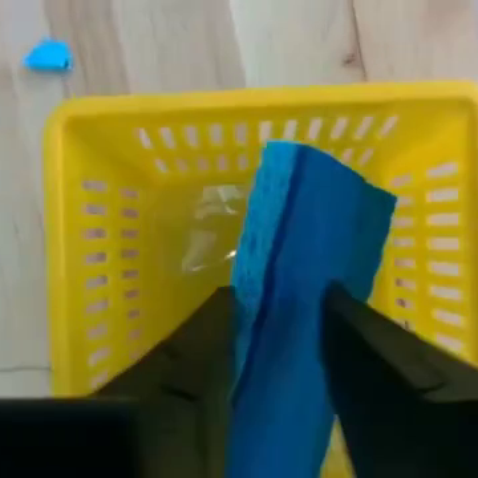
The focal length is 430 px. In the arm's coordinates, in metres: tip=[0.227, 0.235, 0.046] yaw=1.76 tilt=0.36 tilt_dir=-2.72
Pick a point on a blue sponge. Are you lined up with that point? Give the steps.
Blue sponge: at (288, 280)
Going straight down, the gripper lands at: (285, 309)
Gap right in the image ≈ 0.001 m
Gap up in the image ≈ 0.008 m
Image right, in the arm's axes = (cos(yaw), sin(yaw)) = (cos(1.76), sin(1.76)) = (-0.188, 0.982)
Image up, in the arm's axes = (-sin(yaw), cos(yaw)) = (-0.982, -0.188)
Move = gap right · image right + gap up · image up = 0.001 · (-0.188, 0.982) + 0.008 · (-0.982, -0.188) = (-0.008, -0.001) m
New position = tip + move = (0.227, 0.235) + (-0.008, -0.001) = (0.219, 0.234) m
Length of the move = √((-0.008)² + (-0.001)²) = 0.008 m
Lined up (within 0.02 m)? 0.008 < 0.02, so yes
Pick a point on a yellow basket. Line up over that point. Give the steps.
Yellow basket: at (93, 267)
Going straight down, the gripper lands at: (285, 309)
Gap right in the image ≈ -0.057 m
Gap up in the image ≈ 0.009 m
Image right, in the arm's axes = (cos(yaw), sin(yaw)) = (cos(1.76), sin(1.76)) = (-0.188, 0.982)
Image up, in the arm's axes = (-sin(yaw), cos(yaw)) = (-0.982, -0.188)
Move = gap right · image right + gap up · image up = -0.057 · (-0.188, 0.982) + 0.009 · (-0.982, -0.188) = (0.002, -0.058) m
New position = tip + move = (0.227, 0.235) + (0.002, -0.058) = (0.229, 0.177) m
Length of the move = √(0.002² + (-0.058)²) = 0.058 m
Lined up before the move (within 0.02 m)? 0.058 ≥ 0.02, so no
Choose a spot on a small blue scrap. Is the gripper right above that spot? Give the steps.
Small blue scrap: at (48, 57)
Going straight down, the gripper lands at: (285, 309)
Gap right in the image ≈ -0.092 m
Gap up in the image ≈ 0.087 m
Image right, in the arm's axes = (cos(yaw), sin(yaw)) = (cos(1.76), sin(1.76)) = (-0.188, 0.982)
Image up, in the arm's axes = (-sin(yaw), cos(yaw)) = (-0.982, -0.188)
Move = gap right · image right + gap up · image up = -0.092 · (-0.188, 0.982) + 0.087 · (-0.982, -0.188) = (-0.068, -0.107) m
New position = tip + move = (0.227, 0.235) + (-0.068, -0.107) = (0.159, 0.128) m
Length of the move = √((-0.068)² + (-0.107)²) = 0.127 m
Lined up (within 0.02 m)? 0.127 ≥ 0.02, so no
